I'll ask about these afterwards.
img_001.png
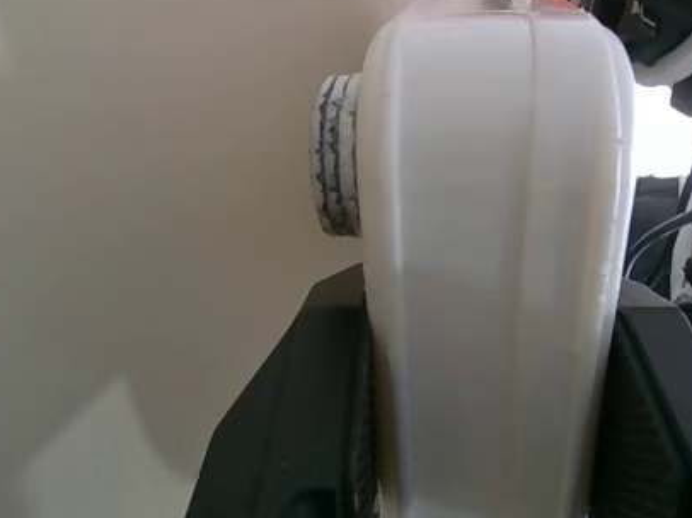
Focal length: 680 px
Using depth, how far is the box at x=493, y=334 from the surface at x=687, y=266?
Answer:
Approximately 33.8 cm.
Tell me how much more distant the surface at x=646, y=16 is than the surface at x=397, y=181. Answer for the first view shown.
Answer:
Roughly 16.7 cm farther from the camera.
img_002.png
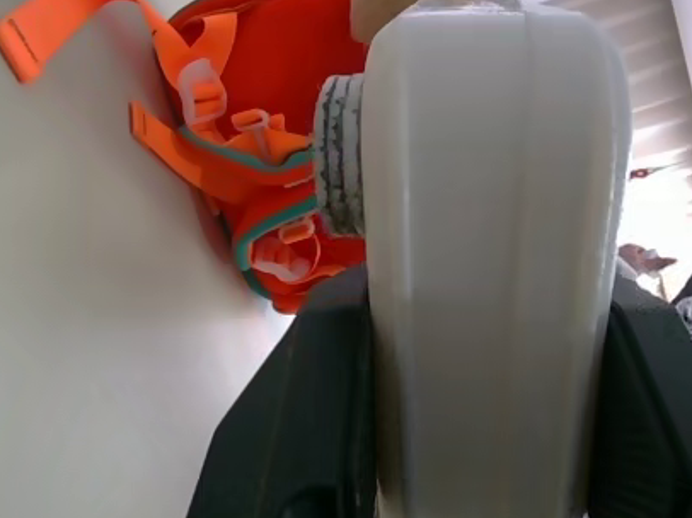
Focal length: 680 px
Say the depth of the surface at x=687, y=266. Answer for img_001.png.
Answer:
The surface at x=687, y=266 sits about 35.4 cm away.
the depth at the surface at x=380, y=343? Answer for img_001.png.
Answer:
Roughly 6.9 cm from the viewpoint.
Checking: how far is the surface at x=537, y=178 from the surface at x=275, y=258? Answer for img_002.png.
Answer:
Somewhere around 34.6 cm.
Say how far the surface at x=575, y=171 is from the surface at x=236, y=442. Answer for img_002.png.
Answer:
About 4.0 cm apart.
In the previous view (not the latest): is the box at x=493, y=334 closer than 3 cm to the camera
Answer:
Nope
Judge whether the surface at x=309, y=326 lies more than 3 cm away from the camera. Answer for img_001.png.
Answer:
Yep
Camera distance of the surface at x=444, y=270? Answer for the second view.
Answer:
6.6 cm, roughly.
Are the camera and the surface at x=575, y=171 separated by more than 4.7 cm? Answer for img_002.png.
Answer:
Yep
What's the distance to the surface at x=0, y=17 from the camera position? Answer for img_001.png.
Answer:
I'd estimate 8.5 cm.
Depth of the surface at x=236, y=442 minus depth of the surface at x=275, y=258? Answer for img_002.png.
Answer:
About -34.1 cm.
